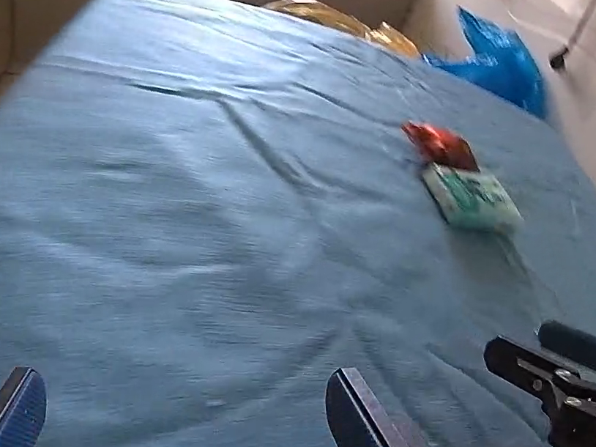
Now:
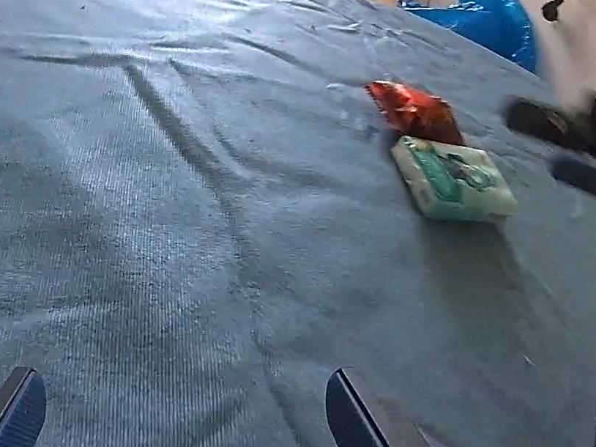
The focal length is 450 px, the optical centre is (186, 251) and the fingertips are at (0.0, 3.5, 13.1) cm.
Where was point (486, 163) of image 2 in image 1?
[497, 186]
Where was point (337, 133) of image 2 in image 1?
[381, 161]
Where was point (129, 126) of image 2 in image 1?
[230, 145]
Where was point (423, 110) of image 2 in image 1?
[447, 145]
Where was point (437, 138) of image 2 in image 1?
[458, 166]
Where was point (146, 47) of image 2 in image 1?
[231, 87]
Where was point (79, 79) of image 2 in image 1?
[184, 106]
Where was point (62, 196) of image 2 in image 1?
[188, 189]
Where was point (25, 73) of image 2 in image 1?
[141, 98]
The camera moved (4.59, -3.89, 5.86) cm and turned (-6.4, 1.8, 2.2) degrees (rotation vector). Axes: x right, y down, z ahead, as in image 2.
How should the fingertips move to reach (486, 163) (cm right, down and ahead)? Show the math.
In image 1: (497, 186)
Lens distortion: too large to triangulate
Estimated depth: about 24.2 cm
Right of the camera: about 19.6 cm
Down from the camera: about -5.7 cm
From the fingertips = (right, down, depth) - fingertips = (19.6, -5.7, 24.2) - (0.0, 3.5, 13.1) = (19.6, -9.2, 11.1) cm
If I closed now, would that point be between the fingertips? no
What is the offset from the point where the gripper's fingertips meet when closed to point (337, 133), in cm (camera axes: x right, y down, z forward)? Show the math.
In image 1: (381, 161)
Lens distortion: too large to triangulate
Estimated depth: about 25.5 cm
Right of the camera: about 9.2 cm
Down from the camera: about -7.1 cm
From the fingertips = (right, down, depth) - fingertips = (9.2, -7.1, 25.5) - (0.0, 3.5, 13.1) = (9.2, -10.6, 12.4) cm
If I closed now, would that point be between the fingertips? no
